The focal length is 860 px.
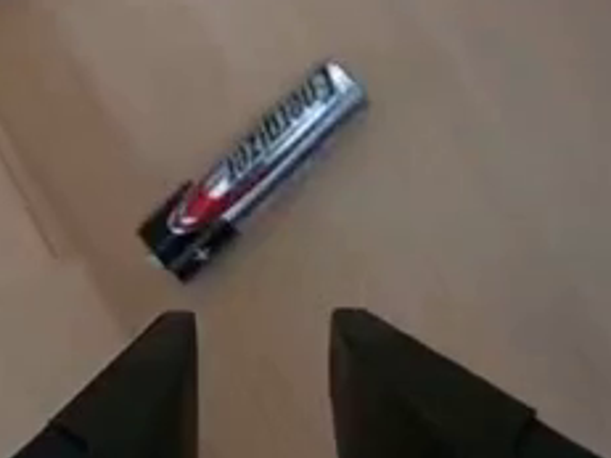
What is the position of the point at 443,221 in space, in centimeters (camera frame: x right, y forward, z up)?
(2.5, 16.7, 0.2)

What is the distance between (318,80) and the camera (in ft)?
0.528

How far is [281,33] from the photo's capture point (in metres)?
0.167

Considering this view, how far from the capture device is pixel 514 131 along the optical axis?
168 millimetres

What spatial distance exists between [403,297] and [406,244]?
1.0 cm

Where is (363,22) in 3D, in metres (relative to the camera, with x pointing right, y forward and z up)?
(0.011, 0.168, 0.040)

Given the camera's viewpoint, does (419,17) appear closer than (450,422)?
No

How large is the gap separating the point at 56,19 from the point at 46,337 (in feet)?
0.209

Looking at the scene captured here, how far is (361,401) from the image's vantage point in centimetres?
9.2

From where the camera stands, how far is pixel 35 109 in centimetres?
16.6

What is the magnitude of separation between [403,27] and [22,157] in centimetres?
7.9

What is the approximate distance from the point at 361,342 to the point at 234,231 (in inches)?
2.69

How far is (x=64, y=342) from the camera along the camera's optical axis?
16.5cm

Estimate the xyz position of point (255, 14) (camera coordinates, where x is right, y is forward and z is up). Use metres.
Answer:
(-0.010, 0.167, 0.042)

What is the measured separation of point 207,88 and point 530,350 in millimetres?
78

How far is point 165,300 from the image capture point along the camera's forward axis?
0.166 meters

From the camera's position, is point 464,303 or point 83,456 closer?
point 83,456

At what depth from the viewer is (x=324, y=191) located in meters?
0.167

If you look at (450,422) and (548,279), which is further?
(548,279)

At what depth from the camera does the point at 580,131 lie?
0.552 ft
